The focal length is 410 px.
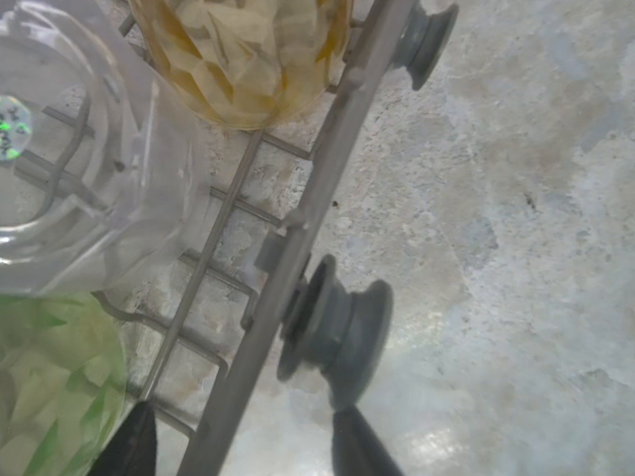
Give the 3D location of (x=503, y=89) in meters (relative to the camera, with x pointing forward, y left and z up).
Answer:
(0.183, -0.075, 0.059)

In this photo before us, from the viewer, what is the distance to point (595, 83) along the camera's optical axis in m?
0.187

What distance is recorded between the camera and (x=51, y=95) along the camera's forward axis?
7.6 cm

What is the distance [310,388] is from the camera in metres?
0.174

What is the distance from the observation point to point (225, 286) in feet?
0.556

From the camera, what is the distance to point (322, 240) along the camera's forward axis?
174 mm

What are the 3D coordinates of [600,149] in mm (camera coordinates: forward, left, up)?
(187, -112, 35)

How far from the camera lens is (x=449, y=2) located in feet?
0.591

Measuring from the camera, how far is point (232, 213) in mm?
170

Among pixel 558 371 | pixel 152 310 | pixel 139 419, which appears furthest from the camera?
pixel 558 371

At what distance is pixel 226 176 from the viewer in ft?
0.555

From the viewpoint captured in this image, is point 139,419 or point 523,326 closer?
point 139,419

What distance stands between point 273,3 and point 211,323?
0.120 m

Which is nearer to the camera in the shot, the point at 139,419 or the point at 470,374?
the point at 139,419

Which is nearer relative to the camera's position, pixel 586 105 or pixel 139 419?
pixel 139 419

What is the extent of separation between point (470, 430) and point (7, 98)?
0.623 feet

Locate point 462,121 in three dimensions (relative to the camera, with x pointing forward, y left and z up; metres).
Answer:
(0.181, -0.058, 0.047)

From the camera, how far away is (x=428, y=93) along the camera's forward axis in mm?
180

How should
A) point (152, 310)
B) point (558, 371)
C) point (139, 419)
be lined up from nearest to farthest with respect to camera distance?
point (139, 419)
point (152, 310)
point (558, 371)

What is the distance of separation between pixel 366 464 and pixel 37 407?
87 millimetres

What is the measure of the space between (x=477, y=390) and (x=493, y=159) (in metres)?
0.087

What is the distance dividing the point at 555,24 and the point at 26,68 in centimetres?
20.1

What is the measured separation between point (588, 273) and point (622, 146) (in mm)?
51
